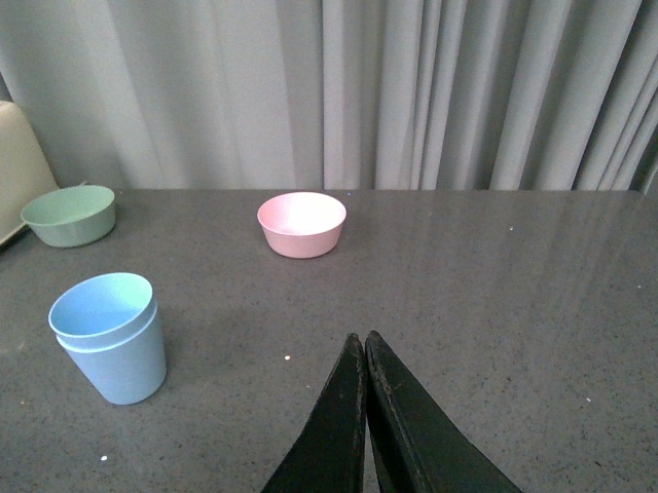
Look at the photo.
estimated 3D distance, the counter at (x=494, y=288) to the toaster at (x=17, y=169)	27 inches
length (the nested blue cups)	4 inches
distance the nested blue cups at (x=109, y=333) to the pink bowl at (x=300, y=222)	14 inches
